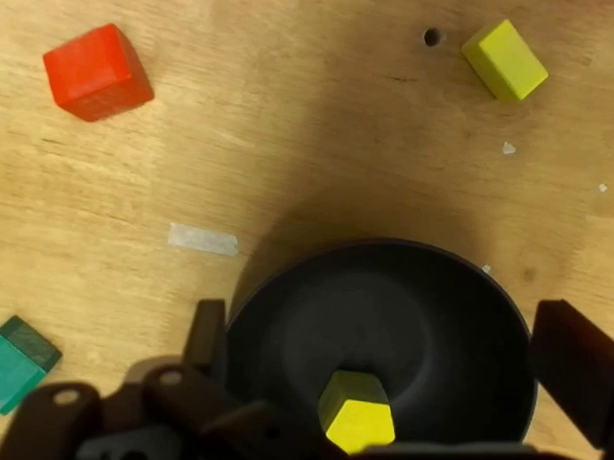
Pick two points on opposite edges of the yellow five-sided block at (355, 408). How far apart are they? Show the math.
Actual size ≈ 4.3 cm
Endpoints: (319, 419), (387, 400)
Size in pixels = √((387 − 319)² + (419 − 400)²) = 71 px
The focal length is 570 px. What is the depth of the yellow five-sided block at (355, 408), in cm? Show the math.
Depth = focal length × actual size / size in pixels = 570 × 4.3 / 71 = 34.5 cm
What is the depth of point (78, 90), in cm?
27.4
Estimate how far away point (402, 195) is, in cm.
33.2
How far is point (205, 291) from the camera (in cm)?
34.5
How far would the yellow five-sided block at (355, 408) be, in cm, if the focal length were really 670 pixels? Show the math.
Depth = focal length × actual size / size in pixels = 670 × 4.3 / 71 = 40.6 cm
